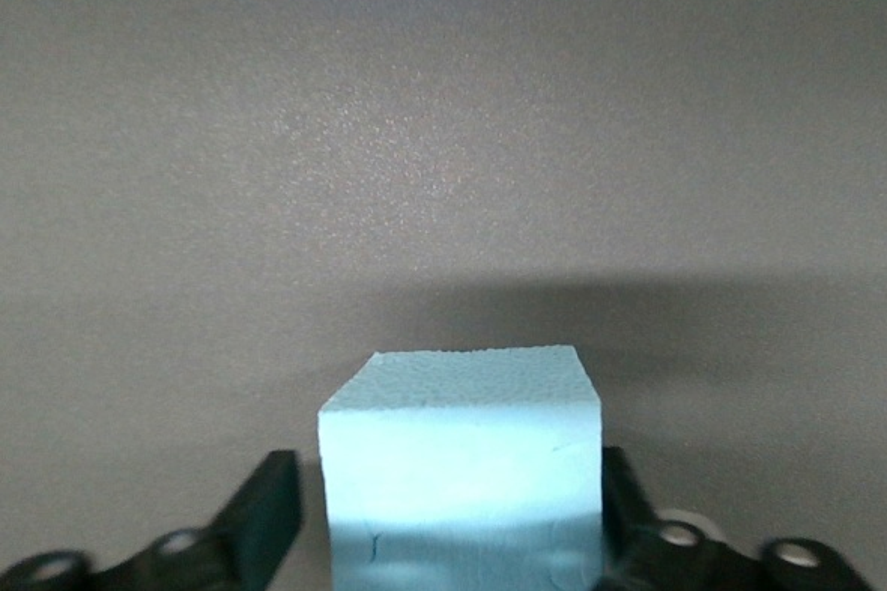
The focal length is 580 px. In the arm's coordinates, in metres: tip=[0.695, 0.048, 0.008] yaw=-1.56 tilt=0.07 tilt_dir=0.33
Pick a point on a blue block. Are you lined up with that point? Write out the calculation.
Blue block: at (463, 483)
Going straight down, the gripper lands at: (449, 493)
Offset right in the image ≈ 0.008 m
Offset up in the image ≈ 0.023 m
Image right, in the arm's axes = (cos(yaw), sin(yaw)) = (cos(-1.56), sin(-1.56)) = (0.011, -1.000)
Image up, in the arm's axes = (-sin(yaw), cos(yaw)) = (1.000, 0.011)
Move = offset right × image right + offset up × image up = 0.008 × (0.011, -1.000) + 0.023 × (1.000, 0.011) = (0.023, -0.008) m
Goal = tip + move = (0.695, 0.048) + (0.023, -0.008) = (0.718, 0.040) m
Length of the move = √(0.023² + (-0.008)²) = 0.024 m
Lined up (within 0.02 m)? 0.024 ≥ 0.02, so no
